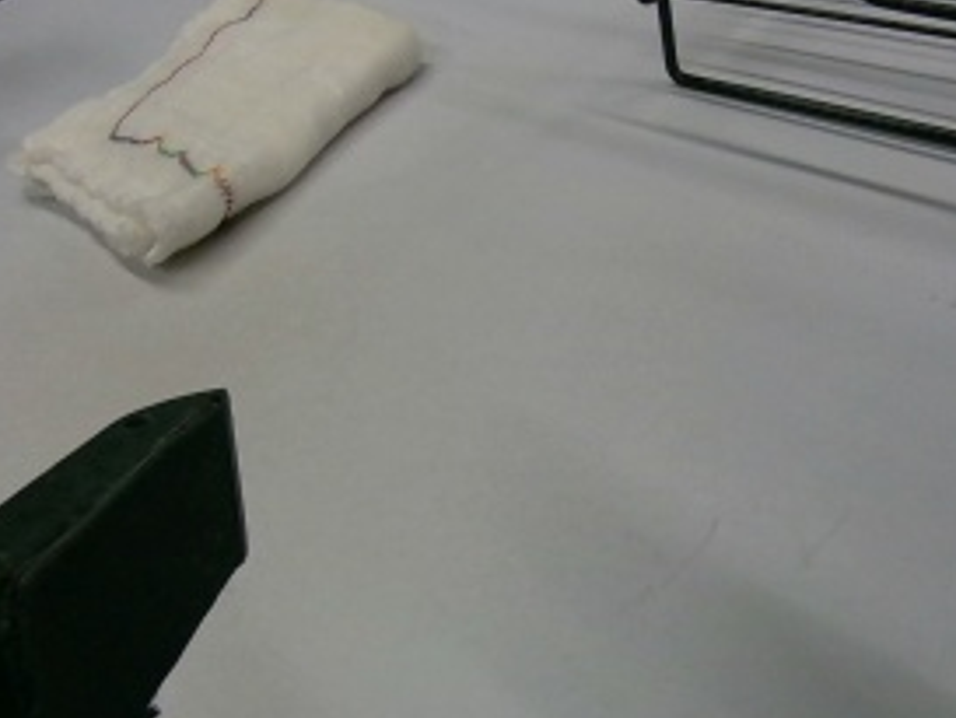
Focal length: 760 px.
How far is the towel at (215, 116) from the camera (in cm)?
30.2
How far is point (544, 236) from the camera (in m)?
0.227
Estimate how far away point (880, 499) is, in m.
0.151
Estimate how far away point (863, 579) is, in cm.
14.1
